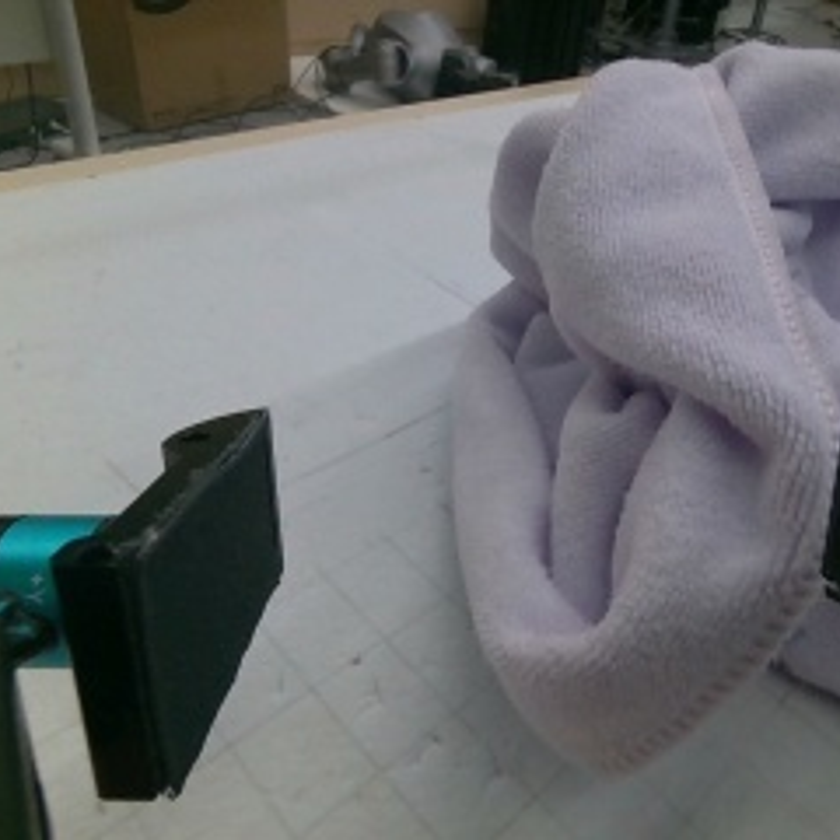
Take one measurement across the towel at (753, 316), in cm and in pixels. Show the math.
True span ≈ 14.1 cm
Edges: (710, 69), (815, 672)
Span in the image = sqrt((815 - 710)^2 + (672 - 69)^2) = 612 px
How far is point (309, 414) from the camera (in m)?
0.24
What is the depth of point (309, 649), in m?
0.17
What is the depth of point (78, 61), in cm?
164.1
